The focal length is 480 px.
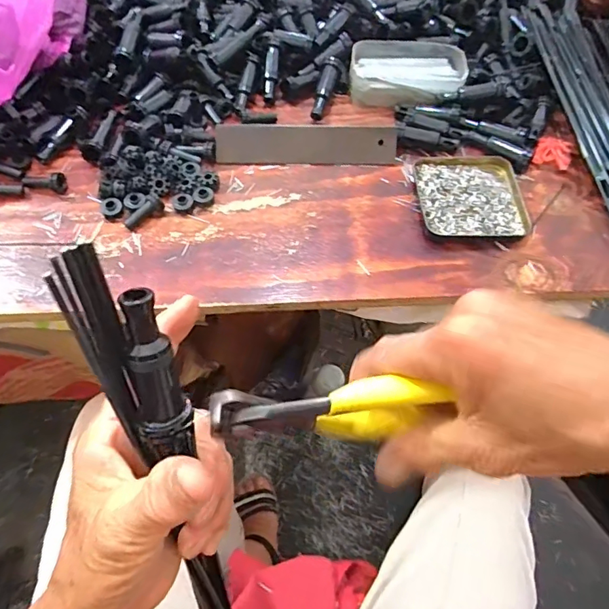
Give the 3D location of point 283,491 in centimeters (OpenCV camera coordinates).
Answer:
(-4.3, 39.2, 99.8)

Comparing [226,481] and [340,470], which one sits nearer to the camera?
[226,481]

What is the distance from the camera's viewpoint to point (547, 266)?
42.0 cm

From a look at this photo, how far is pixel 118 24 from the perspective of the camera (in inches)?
20.17

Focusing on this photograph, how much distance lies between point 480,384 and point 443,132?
0.365 metres

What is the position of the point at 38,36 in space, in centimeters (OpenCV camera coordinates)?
(-24.1, -24.2, 43.1)

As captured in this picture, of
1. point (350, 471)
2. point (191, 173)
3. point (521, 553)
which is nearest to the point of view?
point (191, 173)

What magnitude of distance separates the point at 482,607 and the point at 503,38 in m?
0.596

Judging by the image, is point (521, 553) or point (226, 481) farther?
point (521, 553)

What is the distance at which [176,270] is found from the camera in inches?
16.04

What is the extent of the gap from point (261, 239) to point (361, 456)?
0.740 m

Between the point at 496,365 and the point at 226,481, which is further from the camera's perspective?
the point at 226,481

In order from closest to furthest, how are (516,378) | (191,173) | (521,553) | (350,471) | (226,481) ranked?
(516,378) → (226,481) → (191,173) → (521,553) → (350,471)

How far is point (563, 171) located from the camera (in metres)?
0.477

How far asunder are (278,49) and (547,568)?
3.406 feet

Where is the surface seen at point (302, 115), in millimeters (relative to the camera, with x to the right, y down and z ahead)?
(-2, -203, 511)

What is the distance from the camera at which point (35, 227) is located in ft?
1.387

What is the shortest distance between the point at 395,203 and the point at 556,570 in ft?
2.917

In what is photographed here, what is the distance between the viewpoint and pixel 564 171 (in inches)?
18.80

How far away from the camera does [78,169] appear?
45.9 centimetres

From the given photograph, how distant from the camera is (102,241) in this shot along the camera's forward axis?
0.420 meters

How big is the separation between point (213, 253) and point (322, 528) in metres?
0.746

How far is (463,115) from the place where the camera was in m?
0.491
